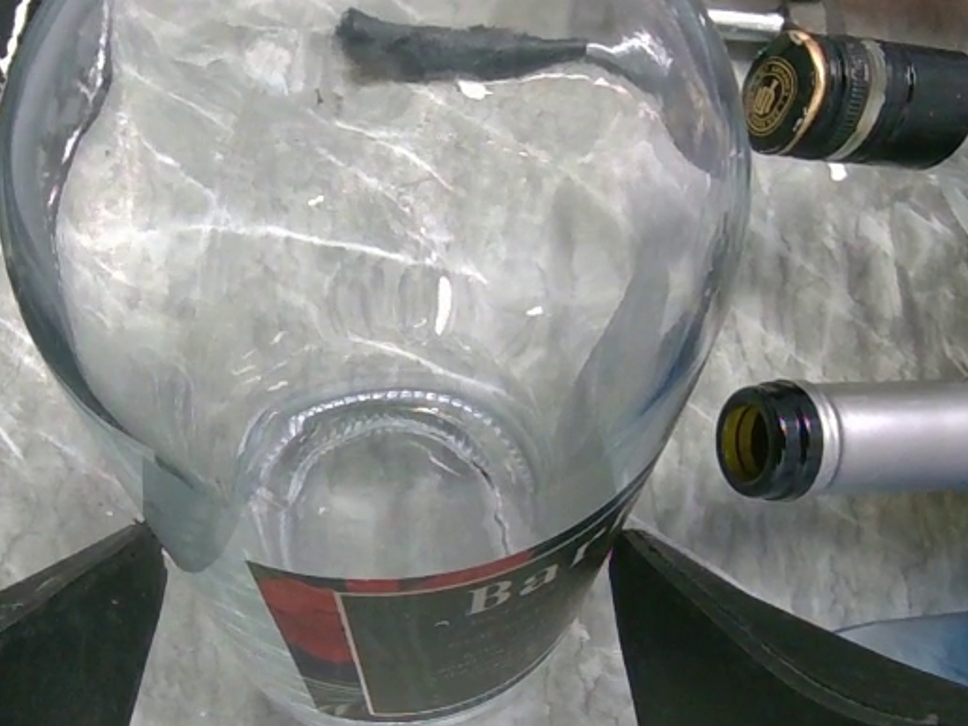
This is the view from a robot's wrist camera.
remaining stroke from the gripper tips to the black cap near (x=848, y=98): 0.106 meters
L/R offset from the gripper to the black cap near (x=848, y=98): 0.109 meters right
